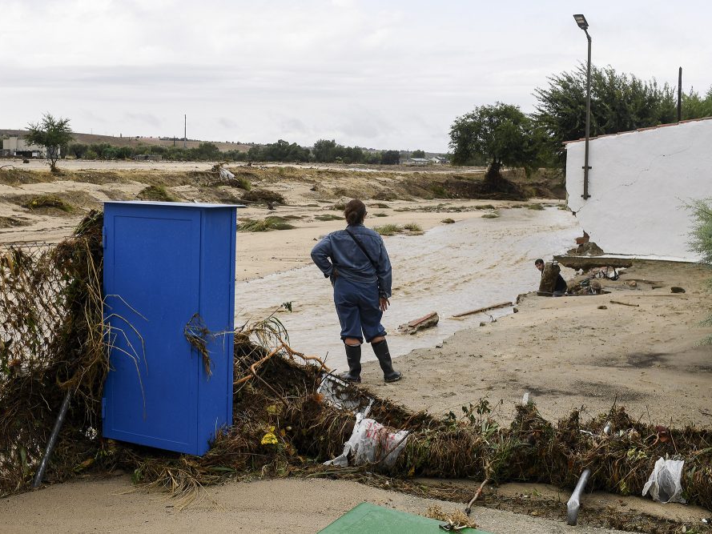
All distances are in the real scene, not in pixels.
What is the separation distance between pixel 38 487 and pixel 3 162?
51.0 metres

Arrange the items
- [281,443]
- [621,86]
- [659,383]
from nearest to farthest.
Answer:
[281,443] < [659,383] < [621,86]

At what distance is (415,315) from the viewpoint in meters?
14.6

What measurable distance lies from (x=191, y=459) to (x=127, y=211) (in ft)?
5.43

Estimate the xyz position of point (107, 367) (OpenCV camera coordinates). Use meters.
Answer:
(-1.60, 0.65, 5.24)

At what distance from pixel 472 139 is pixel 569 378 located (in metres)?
58.0

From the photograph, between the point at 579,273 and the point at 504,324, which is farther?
the point at 579,273

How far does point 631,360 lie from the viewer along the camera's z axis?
8.90 metres

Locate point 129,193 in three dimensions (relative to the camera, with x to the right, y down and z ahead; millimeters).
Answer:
(-10432, -3393, 37364)

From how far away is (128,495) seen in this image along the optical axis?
4.95 metres

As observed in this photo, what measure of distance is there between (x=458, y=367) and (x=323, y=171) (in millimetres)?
51029

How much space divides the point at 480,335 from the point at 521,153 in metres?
53.2

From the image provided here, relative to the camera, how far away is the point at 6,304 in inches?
195

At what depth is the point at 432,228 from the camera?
114 feet

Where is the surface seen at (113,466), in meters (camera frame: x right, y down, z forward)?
(-1.60, 1.31, 5.35)

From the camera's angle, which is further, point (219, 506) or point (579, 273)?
point (579, 273)

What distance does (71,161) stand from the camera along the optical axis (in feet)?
211

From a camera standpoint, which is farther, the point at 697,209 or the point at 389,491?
the point at 697,209

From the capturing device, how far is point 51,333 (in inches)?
205

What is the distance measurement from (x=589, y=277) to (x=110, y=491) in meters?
13.9

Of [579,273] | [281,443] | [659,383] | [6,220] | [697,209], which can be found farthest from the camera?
[6,220]

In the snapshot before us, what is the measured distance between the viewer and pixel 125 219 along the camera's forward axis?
5.31 metres

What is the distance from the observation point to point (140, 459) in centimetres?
533
